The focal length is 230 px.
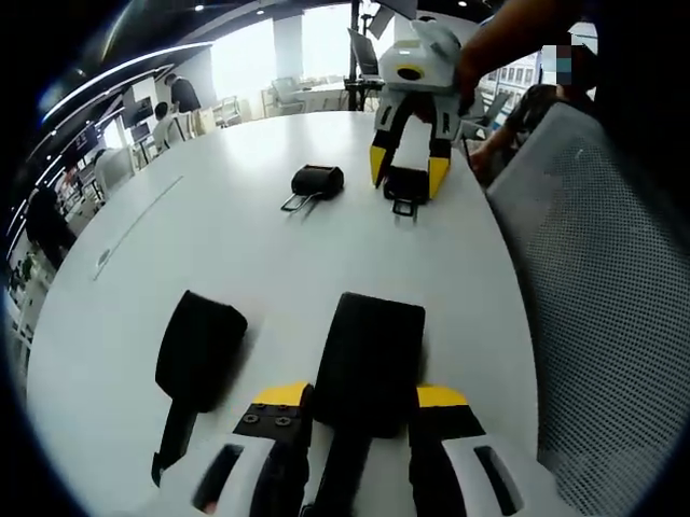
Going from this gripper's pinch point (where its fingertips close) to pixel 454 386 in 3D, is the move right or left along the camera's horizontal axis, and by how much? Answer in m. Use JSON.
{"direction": "right", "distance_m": 0.057}

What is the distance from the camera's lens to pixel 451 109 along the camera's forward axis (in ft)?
0.599

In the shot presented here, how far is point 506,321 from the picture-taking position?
145 mm

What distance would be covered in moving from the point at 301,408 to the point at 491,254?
0.200 metres

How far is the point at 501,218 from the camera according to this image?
0.239 meters

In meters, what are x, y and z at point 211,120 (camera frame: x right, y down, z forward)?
(-2.436, -2.629, 2.615)

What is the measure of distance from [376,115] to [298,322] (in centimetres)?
24.4

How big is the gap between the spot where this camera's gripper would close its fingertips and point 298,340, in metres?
0.050

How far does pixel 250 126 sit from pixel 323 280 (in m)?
0.683

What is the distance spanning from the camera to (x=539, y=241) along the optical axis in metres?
0.177

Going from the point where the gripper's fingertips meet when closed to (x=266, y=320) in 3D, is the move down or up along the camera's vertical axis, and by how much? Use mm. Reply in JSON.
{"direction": "up", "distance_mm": 27}

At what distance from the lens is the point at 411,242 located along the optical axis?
19.6cm

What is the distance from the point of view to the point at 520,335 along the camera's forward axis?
13.7cm

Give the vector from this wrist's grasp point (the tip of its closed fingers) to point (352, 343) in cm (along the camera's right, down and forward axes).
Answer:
(-0.5, -2.5, -0.8)

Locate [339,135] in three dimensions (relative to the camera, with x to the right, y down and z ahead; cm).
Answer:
(-3.4, -28.3, 39.8)

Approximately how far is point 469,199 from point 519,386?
21.7cm

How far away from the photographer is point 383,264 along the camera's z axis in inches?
7.12

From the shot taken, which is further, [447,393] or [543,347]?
[543,347]

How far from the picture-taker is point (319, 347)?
138 mm

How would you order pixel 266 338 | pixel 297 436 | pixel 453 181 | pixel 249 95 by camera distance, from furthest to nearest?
pixel 249 95, pixel 453 181, pixel 266 338, pixel 297 436

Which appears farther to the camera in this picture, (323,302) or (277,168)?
(277,168)

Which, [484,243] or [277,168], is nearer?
[484,243]

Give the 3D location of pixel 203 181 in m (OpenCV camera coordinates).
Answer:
(-0.262, -0.161, 0.304)

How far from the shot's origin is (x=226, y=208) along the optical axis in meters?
0.240

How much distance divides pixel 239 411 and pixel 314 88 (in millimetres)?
2598

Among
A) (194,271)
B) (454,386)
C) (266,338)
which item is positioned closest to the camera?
(454,386)

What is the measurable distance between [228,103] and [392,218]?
4.805 meters
